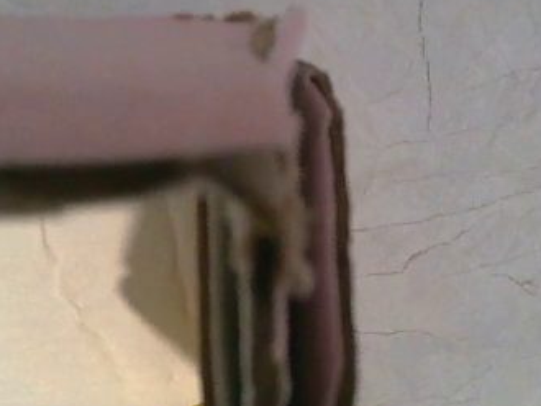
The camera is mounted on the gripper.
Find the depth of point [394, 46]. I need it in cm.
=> approximately 21.1 centimetres
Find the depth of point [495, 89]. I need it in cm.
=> approximately 22.8 centimetres
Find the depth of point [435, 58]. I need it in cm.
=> approximately 21.8 centimetres
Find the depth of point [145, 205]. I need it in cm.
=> approximately 18.3 centimetres
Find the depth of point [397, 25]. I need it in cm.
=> approximately 21.1 centimetres
